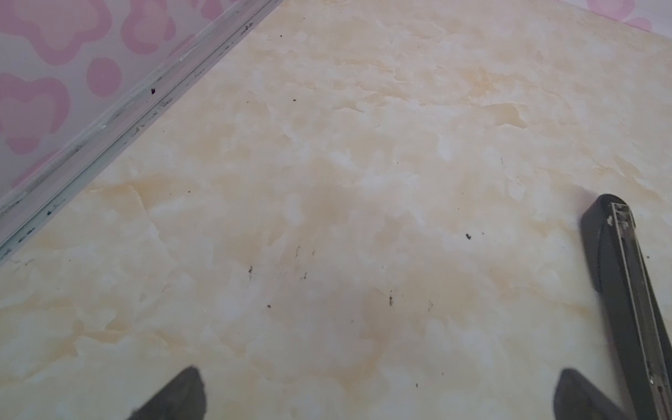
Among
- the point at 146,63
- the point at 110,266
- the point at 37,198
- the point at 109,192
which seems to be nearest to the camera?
the point at 110,266

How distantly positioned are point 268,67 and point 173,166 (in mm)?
124

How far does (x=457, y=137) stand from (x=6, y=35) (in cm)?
35.1

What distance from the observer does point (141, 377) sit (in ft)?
0.750

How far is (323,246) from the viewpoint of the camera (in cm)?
26.5

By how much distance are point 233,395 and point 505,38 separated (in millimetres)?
401

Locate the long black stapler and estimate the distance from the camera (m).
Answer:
(633,295), 0.222 m

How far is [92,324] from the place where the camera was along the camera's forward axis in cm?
24.3

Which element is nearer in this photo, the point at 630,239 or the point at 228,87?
the point at 630,239

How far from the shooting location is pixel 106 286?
0.253 meters

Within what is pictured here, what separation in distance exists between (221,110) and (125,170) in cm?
8.4

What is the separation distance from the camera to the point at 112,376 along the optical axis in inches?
9.02

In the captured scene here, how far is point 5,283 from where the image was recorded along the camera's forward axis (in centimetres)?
25.4

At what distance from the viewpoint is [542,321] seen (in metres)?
0.241

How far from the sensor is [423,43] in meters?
0.372

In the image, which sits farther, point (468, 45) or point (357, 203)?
point (468, 45)

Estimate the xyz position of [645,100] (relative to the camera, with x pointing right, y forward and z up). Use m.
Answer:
(0.319, 0.338, 0.105)

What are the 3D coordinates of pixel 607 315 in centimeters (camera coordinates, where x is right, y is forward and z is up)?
(18.9, 24.2, -6.8)
